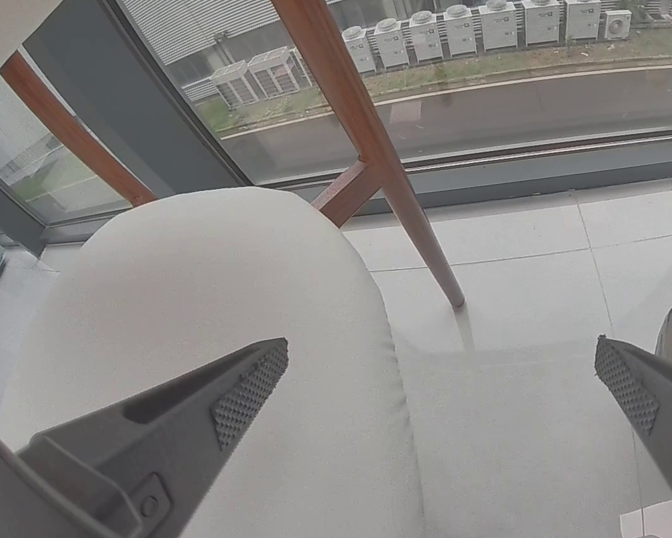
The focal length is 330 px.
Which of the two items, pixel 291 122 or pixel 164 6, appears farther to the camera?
pixel 291 122

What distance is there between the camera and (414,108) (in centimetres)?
58.1

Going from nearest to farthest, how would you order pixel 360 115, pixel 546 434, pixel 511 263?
pixel 360 115 < pixel 546 434 < pixel 511 263

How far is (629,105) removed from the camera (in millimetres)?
435

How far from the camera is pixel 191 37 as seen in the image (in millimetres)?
510

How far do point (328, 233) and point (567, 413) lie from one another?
1.579ft

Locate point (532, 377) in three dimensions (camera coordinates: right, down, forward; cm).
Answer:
(29.8, 19.0, 46.7)

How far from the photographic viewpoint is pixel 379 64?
0.51m

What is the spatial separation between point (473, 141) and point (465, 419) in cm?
54.5

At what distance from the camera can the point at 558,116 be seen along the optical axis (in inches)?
20.23

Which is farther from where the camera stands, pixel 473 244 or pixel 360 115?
pixel 473 244

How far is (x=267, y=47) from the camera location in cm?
51.1

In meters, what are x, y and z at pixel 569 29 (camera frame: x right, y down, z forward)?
(0.364, -0.380, 0.346)

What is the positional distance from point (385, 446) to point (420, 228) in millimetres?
245

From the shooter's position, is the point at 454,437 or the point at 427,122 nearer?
the point at 454,437

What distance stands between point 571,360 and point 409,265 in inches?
13.59

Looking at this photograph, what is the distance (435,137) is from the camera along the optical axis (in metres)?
0.64

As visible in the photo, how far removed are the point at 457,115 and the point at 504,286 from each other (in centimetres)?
35.1

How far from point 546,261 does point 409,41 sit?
1.538 feet

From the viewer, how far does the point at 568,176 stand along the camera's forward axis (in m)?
0.52

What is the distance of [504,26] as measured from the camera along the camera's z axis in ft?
1.25

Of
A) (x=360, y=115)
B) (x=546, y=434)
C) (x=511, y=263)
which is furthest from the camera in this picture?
(x=511, y=263)

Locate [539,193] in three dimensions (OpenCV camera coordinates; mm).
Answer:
(415, -142, 578)
